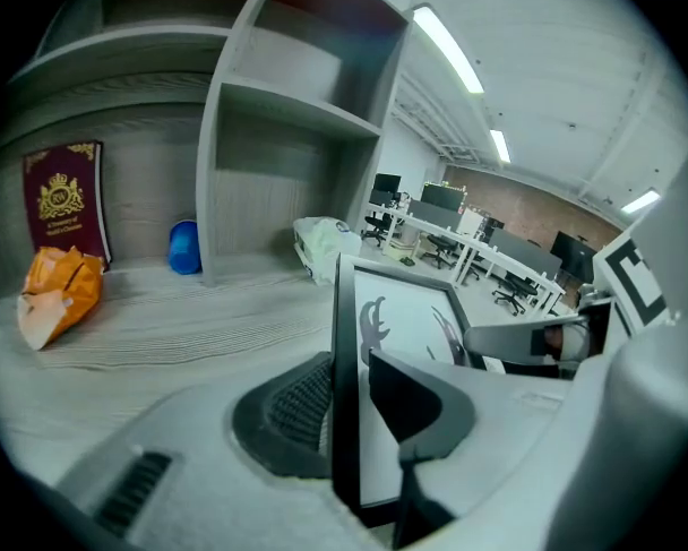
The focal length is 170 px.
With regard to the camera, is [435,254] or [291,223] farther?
[435,254]

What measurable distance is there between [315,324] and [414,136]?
483.4 centimetres

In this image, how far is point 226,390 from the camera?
0.377ft

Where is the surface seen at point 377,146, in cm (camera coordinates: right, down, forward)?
(5.7, -22.3, 24.8)

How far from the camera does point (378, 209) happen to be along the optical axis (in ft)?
9.305

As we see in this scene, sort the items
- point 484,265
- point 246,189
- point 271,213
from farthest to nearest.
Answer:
point 484,265, point 271,213, point 246,189

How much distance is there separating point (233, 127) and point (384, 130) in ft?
0.867

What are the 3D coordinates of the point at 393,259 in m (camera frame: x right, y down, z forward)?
(0.828, -0.265, 2.794)

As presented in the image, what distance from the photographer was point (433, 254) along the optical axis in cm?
339.6

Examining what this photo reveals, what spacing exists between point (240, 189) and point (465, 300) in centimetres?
268.6

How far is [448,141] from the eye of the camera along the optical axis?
3154mm

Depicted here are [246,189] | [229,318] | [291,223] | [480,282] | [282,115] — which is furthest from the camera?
[480,282]

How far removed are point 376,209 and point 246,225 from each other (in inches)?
113.72

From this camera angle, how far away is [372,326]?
0.420ft

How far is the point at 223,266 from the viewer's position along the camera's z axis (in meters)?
0.270

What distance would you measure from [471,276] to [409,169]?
292.1cm

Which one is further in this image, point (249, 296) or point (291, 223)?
point (291, 223)

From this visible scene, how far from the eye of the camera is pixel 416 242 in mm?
2857

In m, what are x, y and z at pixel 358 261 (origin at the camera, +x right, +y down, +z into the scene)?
(0.013, -0.012, 0.152)

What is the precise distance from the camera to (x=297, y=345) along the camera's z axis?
17.9cm

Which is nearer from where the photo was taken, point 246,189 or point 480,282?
point 246,189

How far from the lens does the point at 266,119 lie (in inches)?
8.94

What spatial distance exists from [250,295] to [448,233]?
2284mm
